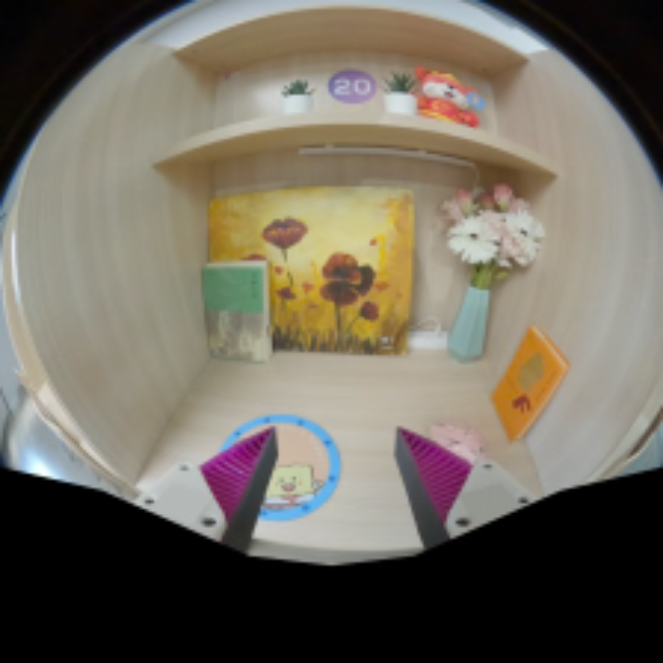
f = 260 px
which nearer the flower painting @ (309,270) vs pixel (152,303): Pixel (152,303).
farthest of pixel (436,430) and pixel (436,371): Pixel (436,371).
light wooden desk (x, y): (371,401)
